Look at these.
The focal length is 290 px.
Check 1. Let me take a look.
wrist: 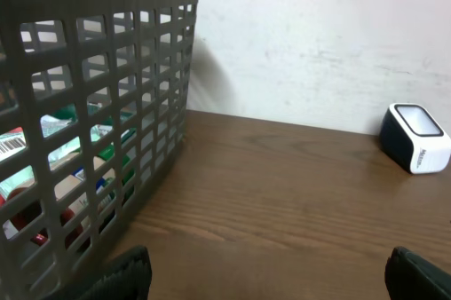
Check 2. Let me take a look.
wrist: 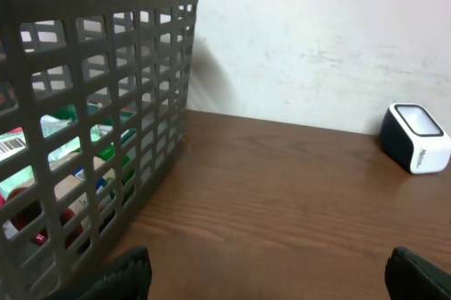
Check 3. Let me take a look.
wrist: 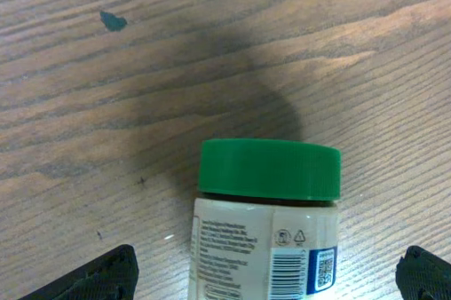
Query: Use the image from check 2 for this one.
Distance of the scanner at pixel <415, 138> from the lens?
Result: 47.5 centimetres from the camera.
